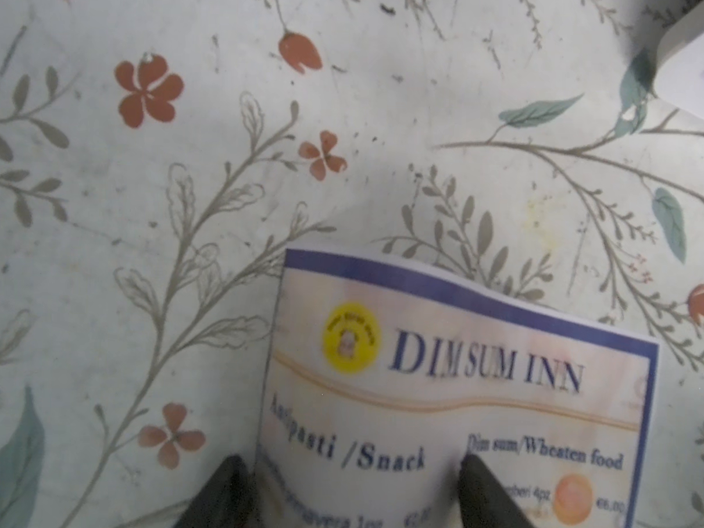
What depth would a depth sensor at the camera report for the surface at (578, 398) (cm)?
The z-distance from the camera to the surface at (578, 398) is 11.5 cm.
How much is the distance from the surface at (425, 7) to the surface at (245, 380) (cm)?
The distance separating the surface at (425, 7) and the surface at (245, 380) is roughly 10.7 cm.
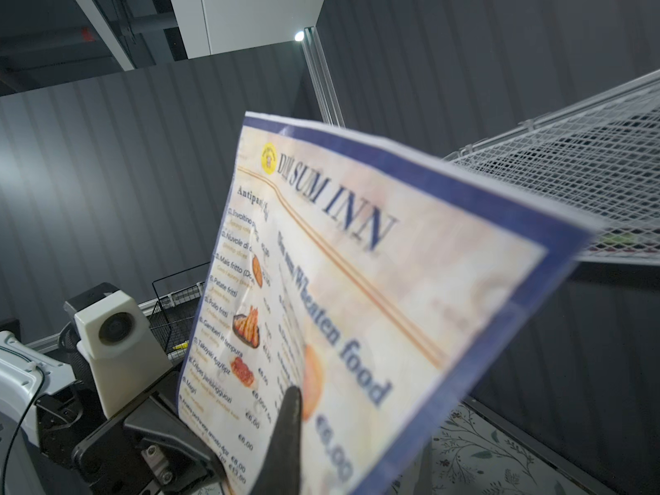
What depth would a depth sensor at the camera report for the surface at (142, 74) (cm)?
The z-distance from the camera to the surface at (142, 74) is 65.4 cm.
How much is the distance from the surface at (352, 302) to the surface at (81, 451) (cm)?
The distance separating the surface at (352, 302) and the surface at (81, 451) is roughly 21.4 cm.
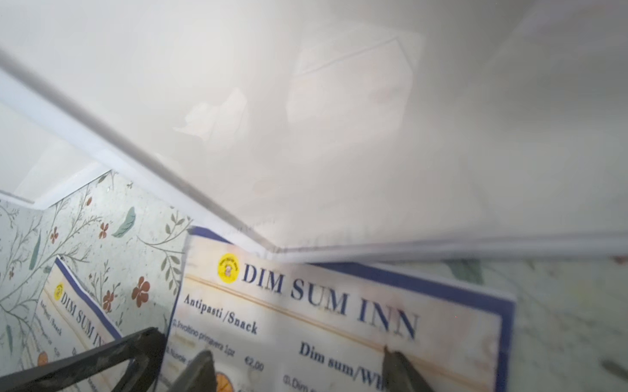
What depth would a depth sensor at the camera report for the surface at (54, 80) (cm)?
The z-distance from the camera to the surface at (54, 80) is 6.1 cm.
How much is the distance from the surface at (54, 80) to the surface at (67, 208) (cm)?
The distance separating the surface at (54, 80) and the surface at (67, 208) is roughly 24.2 cm.
